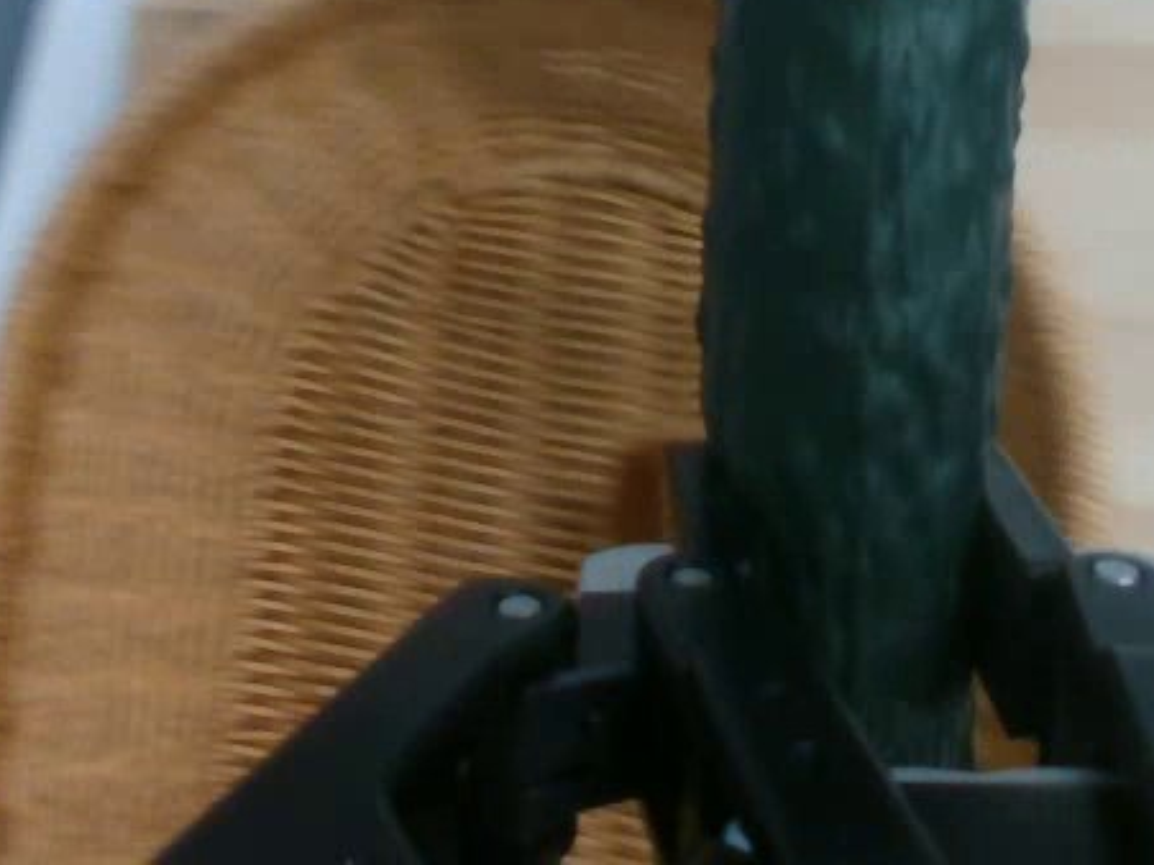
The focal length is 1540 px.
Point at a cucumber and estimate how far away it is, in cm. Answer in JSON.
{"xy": [876, 200], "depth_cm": 14.5}
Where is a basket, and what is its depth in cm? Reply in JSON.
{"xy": [349, 479], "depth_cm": 42.5}
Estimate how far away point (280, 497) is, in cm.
41.9
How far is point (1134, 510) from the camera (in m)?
0.399
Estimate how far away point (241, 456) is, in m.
0.417
